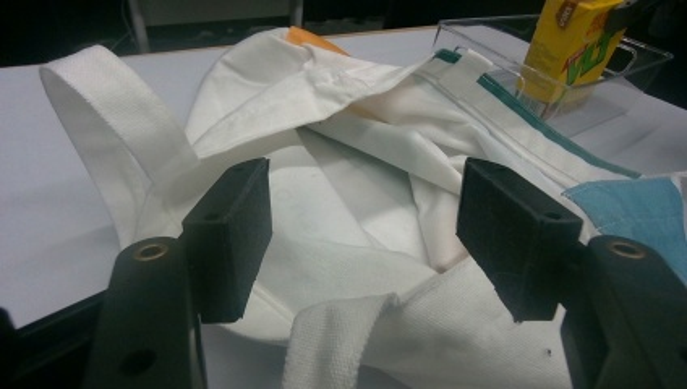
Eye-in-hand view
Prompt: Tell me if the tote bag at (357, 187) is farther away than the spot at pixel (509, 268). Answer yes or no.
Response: yes

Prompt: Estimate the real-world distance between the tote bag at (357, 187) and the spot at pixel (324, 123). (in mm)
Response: Close to 57 millimeters.

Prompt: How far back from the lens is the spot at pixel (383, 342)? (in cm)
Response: That's 11.7 centimeters.

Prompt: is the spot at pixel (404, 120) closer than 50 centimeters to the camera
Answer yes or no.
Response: yes

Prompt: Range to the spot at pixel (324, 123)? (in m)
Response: About 0.280 meters from the camera.

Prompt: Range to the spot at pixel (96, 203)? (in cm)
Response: 22.5 centimeters, roughly.

